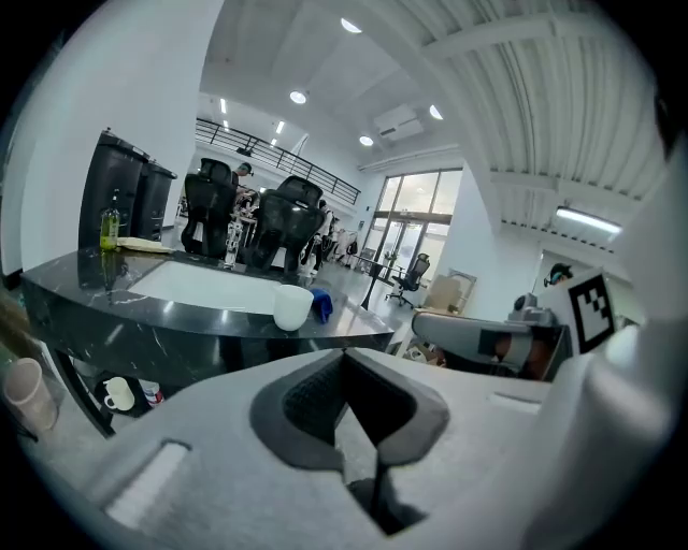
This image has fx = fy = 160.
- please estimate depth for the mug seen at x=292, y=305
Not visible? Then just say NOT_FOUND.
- About 0.32 m
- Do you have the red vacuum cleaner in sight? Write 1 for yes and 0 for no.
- 0
